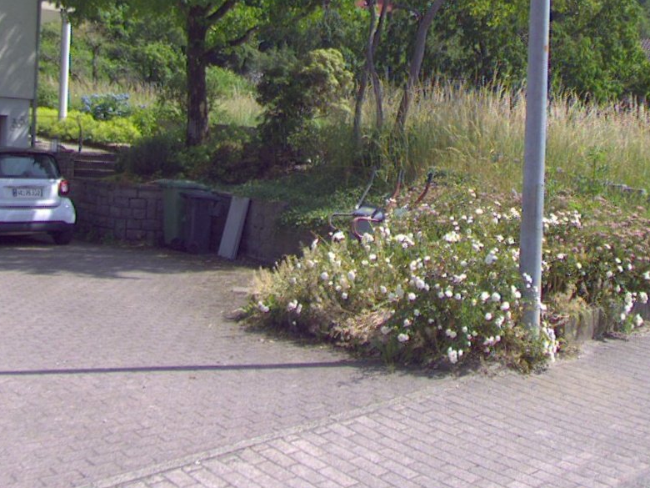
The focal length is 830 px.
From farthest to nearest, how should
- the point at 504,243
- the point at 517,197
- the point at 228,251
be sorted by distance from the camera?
1. the point at 228,251
2. the point at 517,197
3. the point at 504,243

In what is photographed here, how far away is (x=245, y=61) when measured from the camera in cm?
6203

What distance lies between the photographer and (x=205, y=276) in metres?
9.80

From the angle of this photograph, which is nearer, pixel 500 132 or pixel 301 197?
pixel 301 197

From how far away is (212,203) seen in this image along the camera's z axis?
41.1 feet

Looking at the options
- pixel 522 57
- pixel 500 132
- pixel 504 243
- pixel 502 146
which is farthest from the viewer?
pixel 522 57

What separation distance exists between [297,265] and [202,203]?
5927 millimetres

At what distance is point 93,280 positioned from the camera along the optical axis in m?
9.19

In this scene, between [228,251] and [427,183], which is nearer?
[427,183]

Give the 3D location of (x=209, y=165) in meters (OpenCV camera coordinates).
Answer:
(-2.02, -1.32, 14.35)

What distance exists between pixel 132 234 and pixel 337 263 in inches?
291

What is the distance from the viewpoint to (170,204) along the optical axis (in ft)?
42.3

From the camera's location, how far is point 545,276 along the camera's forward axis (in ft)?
21.0

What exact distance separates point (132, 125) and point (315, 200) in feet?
33.2

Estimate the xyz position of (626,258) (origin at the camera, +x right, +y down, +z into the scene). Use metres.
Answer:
(2.34, 0.10, 6.65)

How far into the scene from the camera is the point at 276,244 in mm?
11524

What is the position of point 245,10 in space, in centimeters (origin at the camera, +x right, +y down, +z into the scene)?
(-173, -488, 1757)

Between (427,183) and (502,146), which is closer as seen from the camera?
(427,183)

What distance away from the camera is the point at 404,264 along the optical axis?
21.6 feet

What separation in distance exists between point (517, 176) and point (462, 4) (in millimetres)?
4695

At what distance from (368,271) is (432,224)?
1.02 meters

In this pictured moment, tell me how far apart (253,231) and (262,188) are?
66 centimetres

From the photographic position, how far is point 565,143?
10.1m
